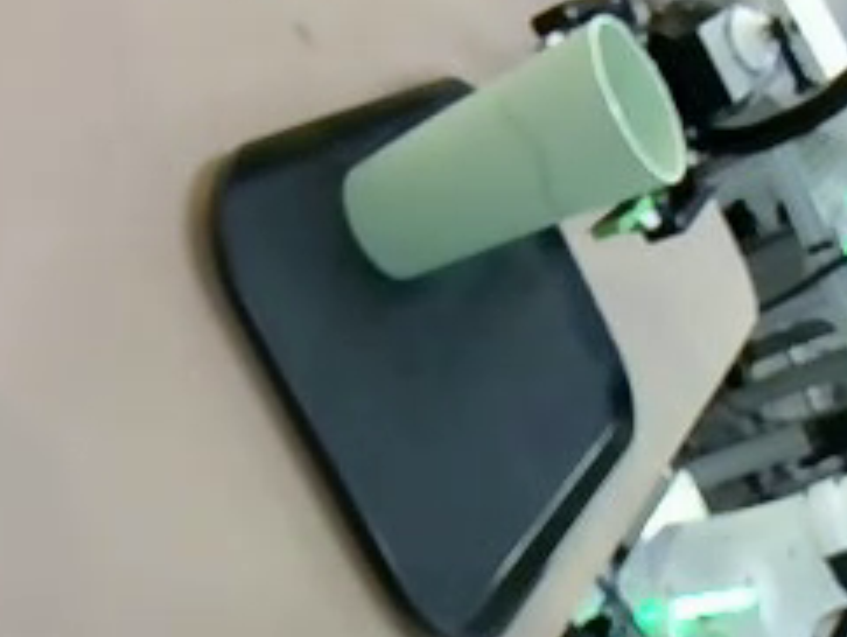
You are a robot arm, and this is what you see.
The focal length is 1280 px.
Any idea how wide the mint cup @ (575,134) is, in cm? Spell it out. Seven centimetres
Roughly how far is the black tray @ (460,397) from the mint cup @ (575,134) in the actual scene, in cm? Spell it out. Seventeen centimetres
Need depth of the mint cup @ (575,134) from the camera. In cm, please. Spell it out. Fifty-seven centimetres
Please estimate the real-world length of the mint cup @ (575,134), taking its longest visible dimension. In cm, please. Spell it out. Seventeen centimetres
